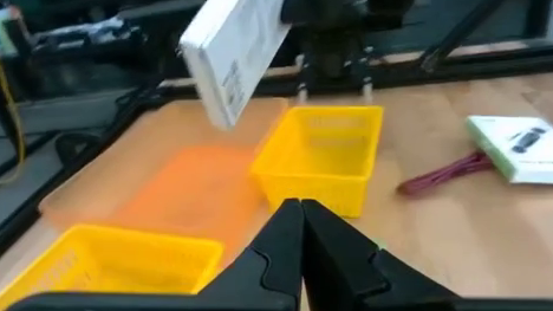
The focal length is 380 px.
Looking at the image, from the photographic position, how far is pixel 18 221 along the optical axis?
0.432 m

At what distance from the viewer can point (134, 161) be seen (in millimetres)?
478

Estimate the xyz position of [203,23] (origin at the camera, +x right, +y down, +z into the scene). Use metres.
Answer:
(-0.038, -0.068, 0.194)

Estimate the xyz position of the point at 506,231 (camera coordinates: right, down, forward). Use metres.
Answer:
(0.193, 0.064, 0.331)

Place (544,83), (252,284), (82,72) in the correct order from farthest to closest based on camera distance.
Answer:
(82,72)
(544,83)
(252,284)

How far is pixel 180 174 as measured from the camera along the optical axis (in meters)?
0.488

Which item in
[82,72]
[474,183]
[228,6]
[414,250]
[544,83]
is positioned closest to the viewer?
[228,6]

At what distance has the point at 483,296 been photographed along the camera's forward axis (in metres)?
0.280

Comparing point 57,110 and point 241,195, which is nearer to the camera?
point 241,195

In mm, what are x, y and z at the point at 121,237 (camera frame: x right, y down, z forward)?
(-127, 67, 306)

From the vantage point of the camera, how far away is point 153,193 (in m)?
0.458

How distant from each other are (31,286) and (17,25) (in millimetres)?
2273

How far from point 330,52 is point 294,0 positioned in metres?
0.371

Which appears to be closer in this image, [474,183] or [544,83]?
[474,183]

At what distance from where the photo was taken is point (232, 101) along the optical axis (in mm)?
237

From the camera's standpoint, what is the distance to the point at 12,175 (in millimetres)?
2520

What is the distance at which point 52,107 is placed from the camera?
3.506 m

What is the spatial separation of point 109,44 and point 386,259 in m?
2.145

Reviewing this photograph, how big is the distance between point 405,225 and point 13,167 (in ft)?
9.964

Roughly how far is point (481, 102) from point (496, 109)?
28mm

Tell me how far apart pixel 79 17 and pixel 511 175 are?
12.042 feet

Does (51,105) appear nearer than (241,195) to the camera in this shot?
No

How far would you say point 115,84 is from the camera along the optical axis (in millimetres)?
3402
